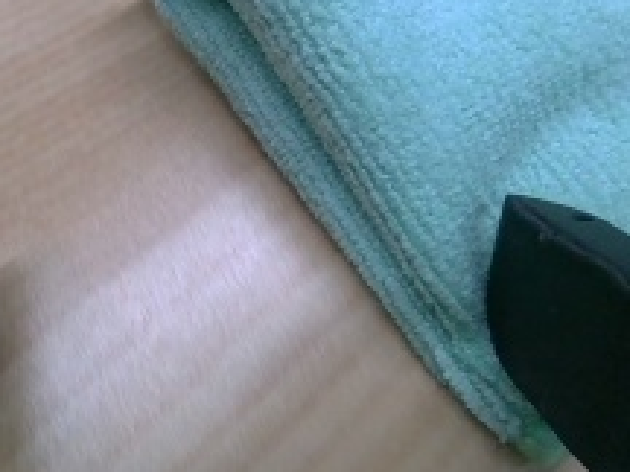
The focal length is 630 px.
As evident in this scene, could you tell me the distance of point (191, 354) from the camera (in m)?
0.099

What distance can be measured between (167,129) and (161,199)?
1.5 centimetres

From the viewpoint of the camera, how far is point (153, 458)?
0.091 meters

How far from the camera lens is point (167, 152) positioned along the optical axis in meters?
0.114

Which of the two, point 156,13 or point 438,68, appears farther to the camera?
point 156,13

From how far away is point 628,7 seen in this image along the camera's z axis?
0.116 metres

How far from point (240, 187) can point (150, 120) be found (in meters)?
0.022

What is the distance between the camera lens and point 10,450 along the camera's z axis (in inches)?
3.42

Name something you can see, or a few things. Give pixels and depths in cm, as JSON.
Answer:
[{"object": "cloth", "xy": [482, 53], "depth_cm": 10.2}]

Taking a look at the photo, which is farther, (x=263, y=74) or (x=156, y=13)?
(x=156, y=13)

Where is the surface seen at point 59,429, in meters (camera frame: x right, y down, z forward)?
(-0.038, 0.029, 0.090)

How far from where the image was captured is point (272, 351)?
10.3 cm

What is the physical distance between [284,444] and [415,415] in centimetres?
2.1

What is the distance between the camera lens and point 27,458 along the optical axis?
0.087m

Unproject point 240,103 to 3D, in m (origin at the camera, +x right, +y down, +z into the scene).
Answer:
(-0.013, -0.023, 0.111)

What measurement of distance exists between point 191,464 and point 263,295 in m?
0.030

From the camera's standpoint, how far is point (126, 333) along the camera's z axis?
98mm
